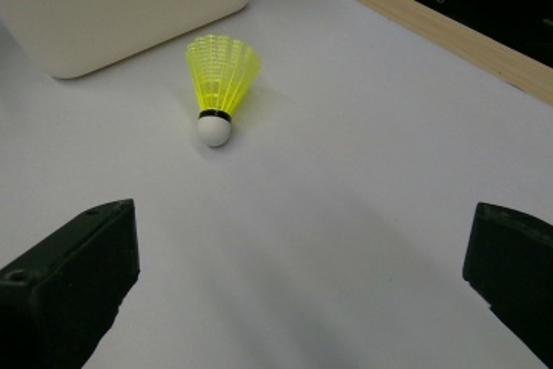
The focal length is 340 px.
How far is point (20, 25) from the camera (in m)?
0.264
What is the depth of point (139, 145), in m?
0.278
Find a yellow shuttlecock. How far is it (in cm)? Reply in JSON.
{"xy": [223, 59], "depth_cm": 26.4}
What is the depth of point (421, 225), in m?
0.238
